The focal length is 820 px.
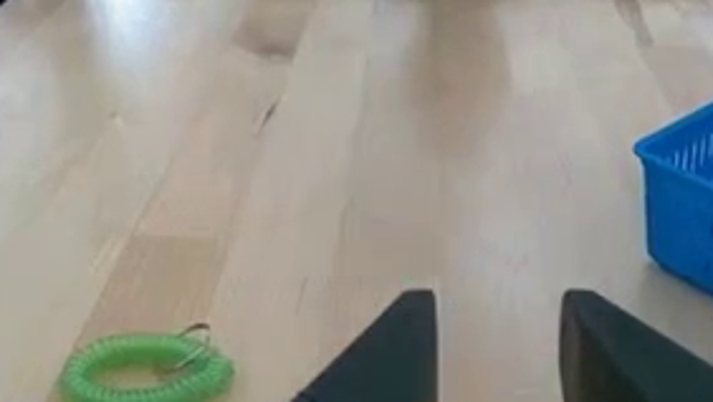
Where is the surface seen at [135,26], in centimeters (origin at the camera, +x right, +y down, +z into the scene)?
(-16.3, -12.9, 62.2)

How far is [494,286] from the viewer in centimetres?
35.5

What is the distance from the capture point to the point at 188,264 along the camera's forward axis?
0.371 m

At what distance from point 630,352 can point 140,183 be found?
373mm

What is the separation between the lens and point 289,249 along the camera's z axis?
0.380 meters

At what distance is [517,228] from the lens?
0.393 m

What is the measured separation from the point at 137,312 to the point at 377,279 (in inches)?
3.98

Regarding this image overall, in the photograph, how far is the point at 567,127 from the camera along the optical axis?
18.90 inches

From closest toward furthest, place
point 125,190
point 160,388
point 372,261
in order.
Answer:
point 160,388
point 372,261
point 125,190

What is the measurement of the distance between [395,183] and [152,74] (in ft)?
0.685

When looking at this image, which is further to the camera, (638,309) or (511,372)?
(638,309)

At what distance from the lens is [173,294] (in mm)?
352

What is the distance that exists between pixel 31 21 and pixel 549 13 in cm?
39.8

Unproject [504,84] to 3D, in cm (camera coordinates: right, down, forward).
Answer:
(9.7, -7.6, 53.2)

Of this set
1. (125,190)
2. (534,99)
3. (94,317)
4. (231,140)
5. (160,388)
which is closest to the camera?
(160,388)

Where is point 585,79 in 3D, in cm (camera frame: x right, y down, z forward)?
(15.3, -8.1, 54.0)

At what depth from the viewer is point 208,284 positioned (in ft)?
1.175

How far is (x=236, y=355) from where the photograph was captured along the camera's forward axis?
0.321 meters

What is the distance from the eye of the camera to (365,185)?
428mm

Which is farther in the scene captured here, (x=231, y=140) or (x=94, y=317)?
(x=231, y=140)

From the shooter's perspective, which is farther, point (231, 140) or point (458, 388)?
point (231, 140)

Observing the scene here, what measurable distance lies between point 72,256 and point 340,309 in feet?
0.414

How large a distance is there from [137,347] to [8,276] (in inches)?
3.36
